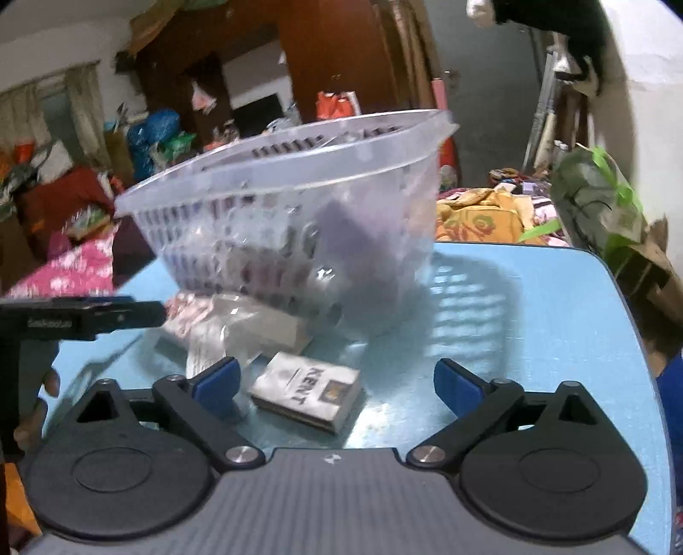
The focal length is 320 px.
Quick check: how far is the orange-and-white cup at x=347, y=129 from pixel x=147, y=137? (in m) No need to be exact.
There isn't an orange-and-white cup in this view.
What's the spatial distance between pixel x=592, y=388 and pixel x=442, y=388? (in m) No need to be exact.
0.1 meters.
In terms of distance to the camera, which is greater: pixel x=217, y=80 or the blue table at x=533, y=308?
Pixel x=217, y=80.
